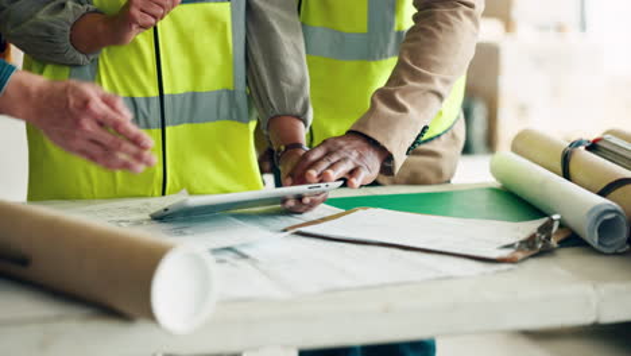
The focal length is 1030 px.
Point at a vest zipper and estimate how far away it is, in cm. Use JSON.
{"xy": [162, 108], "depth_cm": 147.6}
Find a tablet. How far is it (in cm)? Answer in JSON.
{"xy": [239, 200], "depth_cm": 111.3}
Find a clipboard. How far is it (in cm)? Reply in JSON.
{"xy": [511, 256], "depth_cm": 103.0}
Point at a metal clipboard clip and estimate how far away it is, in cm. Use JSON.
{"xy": [539, 236], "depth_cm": 108.4}
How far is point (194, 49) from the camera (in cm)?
149.0
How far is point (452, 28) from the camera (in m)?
1.416
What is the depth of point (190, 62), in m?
1.498
